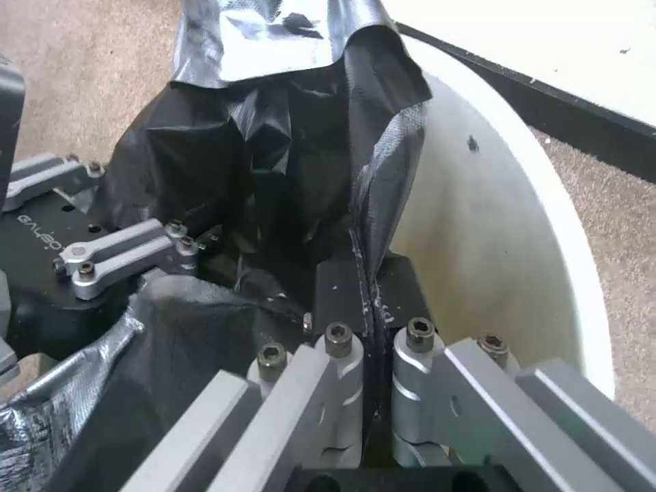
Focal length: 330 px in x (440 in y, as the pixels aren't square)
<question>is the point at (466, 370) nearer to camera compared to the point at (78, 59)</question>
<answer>yes</answer>
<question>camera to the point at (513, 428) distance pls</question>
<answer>2.5 in, roughly.</answer>
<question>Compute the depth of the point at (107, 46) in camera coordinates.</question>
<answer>24.9 in.</answer>
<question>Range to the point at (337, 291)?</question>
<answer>4.3 in or so.</answer>
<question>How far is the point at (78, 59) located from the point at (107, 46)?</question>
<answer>Around 2.5 in.</answer>
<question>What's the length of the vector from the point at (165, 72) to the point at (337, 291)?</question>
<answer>Approximately 24.2 in.</answer>
